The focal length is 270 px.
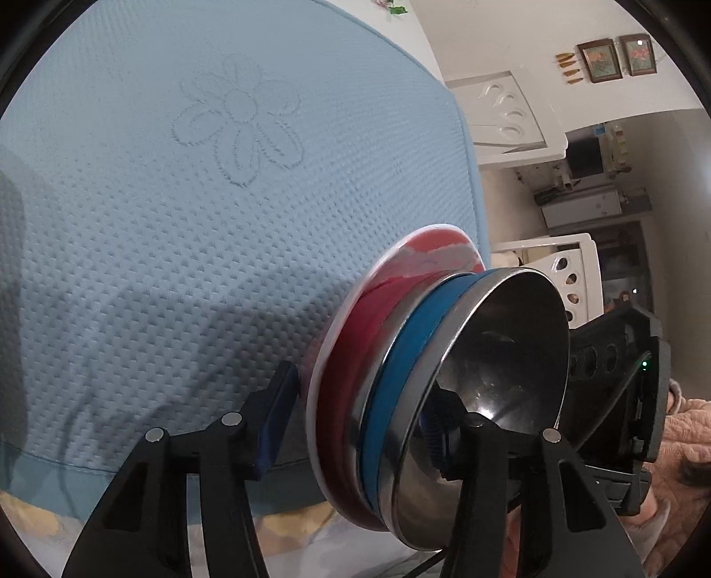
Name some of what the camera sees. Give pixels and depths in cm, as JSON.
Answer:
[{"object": "blue mat", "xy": [156, 222], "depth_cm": 9.2}, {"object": "red plate", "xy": [356, 351], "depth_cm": 8.5}, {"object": "blue-sided bowl", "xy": [400, 356], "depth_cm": 7.4}, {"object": "steel bowl", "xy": [502, 356], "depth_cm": 13.0}]

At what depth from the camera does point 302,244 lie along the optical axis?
0.137 m

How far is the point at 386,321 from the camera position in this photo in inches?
3.34

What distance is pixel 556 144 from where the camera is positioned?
424 millimetres

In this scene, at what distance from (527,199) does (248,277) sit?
4.397 meters

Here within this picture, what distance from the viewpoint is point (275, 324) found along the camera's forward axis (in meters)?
0.124

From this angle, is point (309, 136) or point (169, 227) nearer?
point (169, 227)

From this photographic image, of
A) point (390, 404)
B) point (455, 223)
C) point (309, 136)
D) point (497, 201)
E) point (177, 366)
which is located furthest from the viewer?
point (497, 201)

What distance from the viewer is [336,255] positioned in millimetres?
150

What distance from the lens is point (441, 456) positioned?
0.212 feet

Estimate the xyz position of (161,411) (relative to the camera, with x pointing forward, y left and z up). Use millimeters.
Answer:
(85, 79, -48)

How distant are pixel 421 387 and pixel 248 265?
93 mm

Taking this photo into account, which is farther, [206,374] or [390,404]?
[206,374]

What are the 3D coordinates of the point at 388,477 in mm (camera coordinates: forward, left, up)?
(61, -10, -49)

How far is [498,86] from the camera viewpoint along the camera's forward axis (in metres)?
0.509

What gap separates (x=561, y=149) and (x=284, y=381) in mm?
698

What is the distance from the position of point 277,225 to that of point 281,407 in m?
0.086

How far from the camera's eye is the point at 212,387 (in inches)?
3.98
